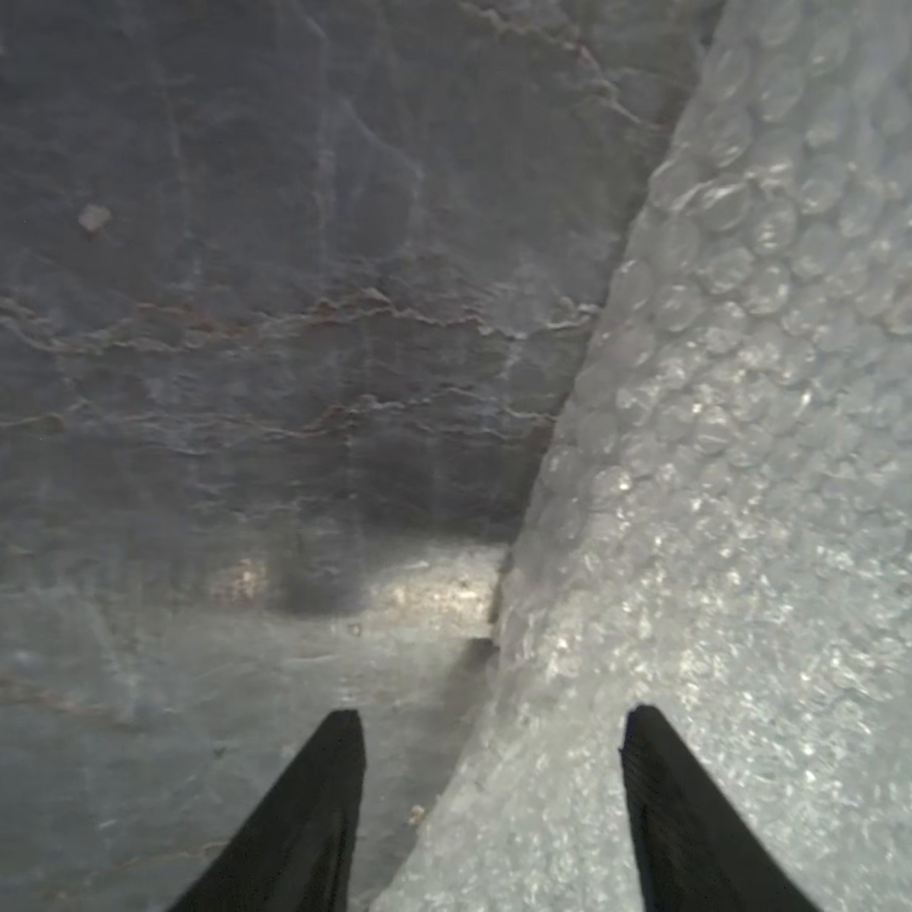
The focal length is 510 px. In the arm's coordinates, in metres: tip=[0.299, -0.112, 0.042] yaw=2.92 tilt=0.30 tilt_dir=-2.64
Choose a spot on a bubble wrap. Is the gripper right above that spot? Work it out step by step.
Bubble wrap: pixel (859, 543)
Going straight down, the gripper lands at: (455, 640)
Error right in the picture ~ 0.111 m
Error up in the picture ~ 0.014 m
Picture right, in the arm's axes = (cos(yaw), sin(yaw)) = (cos(2.92), sin(2.92)) = (-0.976, 0.220)
Picture up, in the arm's axes = (-sin(yaw), cos(yaw)) = (-0.220, -0.976)
Move = error right * picture right + error up * picture up = 0.111 * (-0.976, 0.220) + 0.014 * (-0.220, -0.976) = (-0.111, 0.011) m
Target = tip + move = (0.299, -0.112) + (-0.111, 0.011) = (0.188, -0.101) m
Length of the move = sqrt((-0.111)**2 + 0.011**2) = 0.112 m
Lined up (within 0.02 m)? 0.112 >= 0.02, so no
